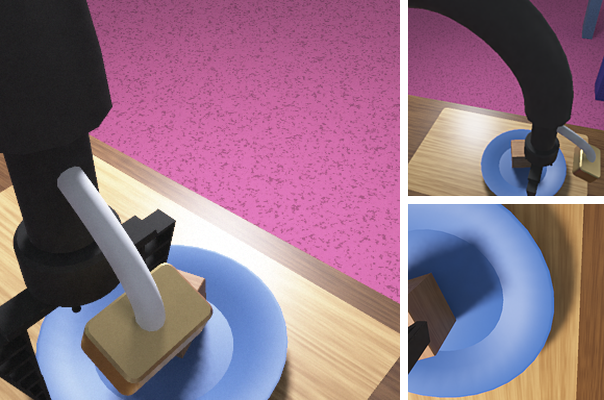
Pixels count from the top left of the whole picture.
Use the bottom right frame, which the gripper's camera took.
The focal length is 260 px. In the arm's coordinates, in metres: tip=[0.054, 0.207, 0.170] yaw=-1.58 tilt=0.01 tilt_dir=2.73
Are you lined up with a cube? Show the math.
Cube: at (408, 310)
Where the gripper would land: (531, 258)
Offset right in the picture ≈ -0.087 m
Offset up in the picture ≈ -0.029 m
Picture right, in the arm's axes = (cos(yaw), sin(yaw)) = (cos(-1.58), sin(-1.58)) = (-0.009, -1.000)
Picture up, in the arm's axes = (-sin(yaw), cos(yaw)) = (1.000, -0.009)
Move = offset right × picture right + offset up × picture up = -0.087 × (-0.009, -1.000) + (-0.029) × (1.000, -0.009) = (-0.028, 0.087) m
Target = tip + move = (0.054, 0.207) + (-0.028, 0.087) = (0.026, 0.294) m
Distance to move = √((-0.028)² + 0.087²) = 0.091 m
Lined up (within 0.02 m)? 0.091 ≥ 0.02, so no
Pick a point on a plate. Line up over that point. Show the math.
Plate: at (467, 274)
Where the gripper would land: (531, 258)
Offset right in the picture ≈ -0.057 m
Offset up in the picture ≈ -0.022 m
Picture right, in the arm's axes = (cos(yaw), sin(yaw)) = (cos(-1.58), sin(-1.58)) = (-0.009, -1.000)
Picture up, in the arm's axes = (-sin(yaw), cos(yaw)) = (1.000, -0.009)
Move = offset right × picture right + offset up × picture up = -0.057 × (-0.009, -1.000) + (-0.022) × (1.000, -0.009) = (-0.021, 0.057) m
Target = tip + move = (0.054, 0.207) + (-0.021, 0.057) = (0.033, 0.264) m
Distance to move = √((-0.021)² + 0.057²) = 0.061 m
Already lined up (within 0.02 m)? 0.061 ≥ 0.02, so no
